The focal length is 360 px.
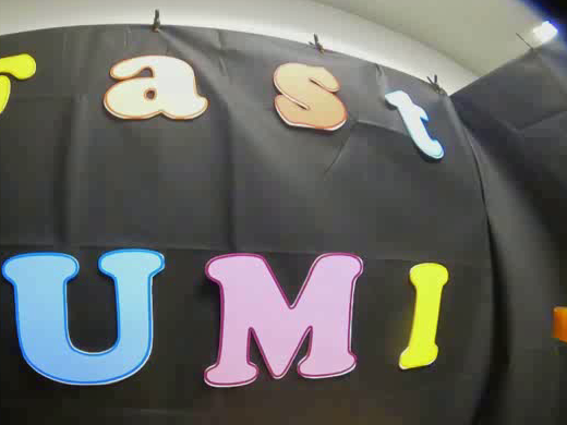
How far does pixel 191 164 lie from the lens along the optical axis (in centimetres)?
71.5

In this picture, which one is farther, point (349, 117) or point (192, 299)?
point (349, 117)

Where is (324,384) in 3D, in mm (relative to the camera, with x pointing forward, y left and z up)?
(732, -127, -434)

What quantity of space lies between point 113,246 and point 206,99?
1.452 feet

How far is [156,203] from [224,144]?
216mm

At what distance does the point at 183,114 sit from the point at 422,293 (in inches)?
30.35

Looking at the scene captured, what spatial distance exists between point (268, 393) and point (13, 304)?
0.600 meters

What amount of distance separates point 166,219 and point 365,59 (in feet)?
3.068

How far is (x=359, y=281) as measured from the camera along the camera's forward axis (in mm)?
805

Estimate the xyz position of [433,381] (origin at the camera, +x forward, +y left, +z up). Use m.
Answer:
(0.867, -0.500, -0.497)

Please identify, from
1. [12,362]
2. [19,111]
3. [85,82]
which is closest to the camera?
[12,362]

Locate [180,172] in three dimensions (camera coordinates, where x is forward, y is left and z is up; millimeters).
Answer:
(701, 207, 97)

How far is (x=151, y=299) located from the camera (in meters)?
0.618

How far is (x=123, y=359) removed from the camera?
1.881ft

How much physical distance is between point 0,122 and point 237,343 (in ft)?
2.514

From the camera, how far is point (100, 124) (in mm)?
661

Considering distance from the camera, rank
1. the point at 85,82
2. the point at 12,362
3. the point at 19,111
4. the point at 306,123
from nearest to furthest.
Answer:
the point at 12,362 < the point at 19,111 < the point at 85,82 < the point at 306,123

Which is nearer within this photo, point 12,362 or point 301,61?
point 12,362

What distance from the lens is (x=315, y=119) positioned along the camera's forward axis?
88.1 centimetres

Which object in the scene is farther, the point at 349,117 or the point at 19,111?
the point at 349,117

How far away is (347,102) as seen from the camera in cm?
95.4

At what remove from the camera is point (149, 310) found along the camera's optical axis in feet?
2.008

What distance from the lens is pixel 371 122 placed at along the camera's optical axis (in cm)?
97.0
